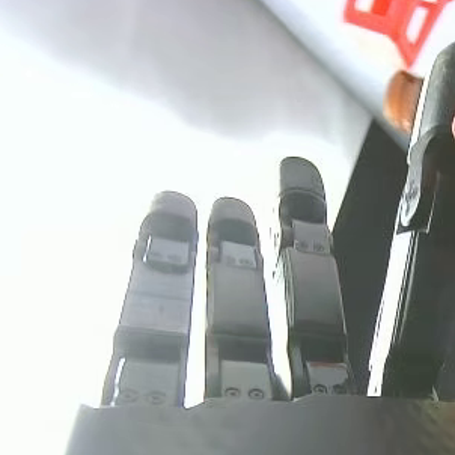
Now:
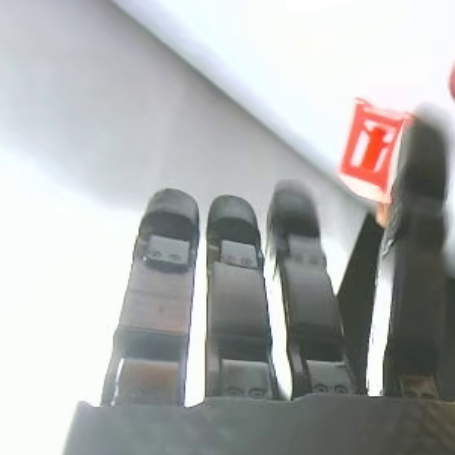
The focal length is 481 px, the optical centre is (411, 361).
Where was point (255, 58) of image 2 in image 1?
out of view
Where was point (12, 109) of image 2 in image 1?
out of view
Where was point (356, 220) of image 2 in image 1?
[361, 126]
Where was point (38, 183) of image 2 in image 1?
out of view
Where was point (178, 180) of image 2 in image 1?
[153, 53]
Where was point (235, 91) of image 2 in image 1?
out of view
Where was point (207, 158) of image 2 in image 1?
[187, 30]
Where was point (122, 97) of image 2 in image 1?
out of view
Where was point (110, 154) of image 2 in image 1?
[68, 10]
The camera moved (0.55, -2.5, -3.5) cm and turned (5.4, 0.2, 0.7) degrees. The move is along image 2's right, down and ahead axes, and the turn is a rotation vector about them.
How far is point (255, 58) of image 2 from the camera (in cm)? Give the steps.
In image 1: out of view, so can't triangulate
Estimated depth: about 23.0 cm
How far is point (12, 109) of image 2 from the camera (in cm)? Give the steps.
In image 1: out of view, so can't triangulate
Estimated depth: about 21.6 cm
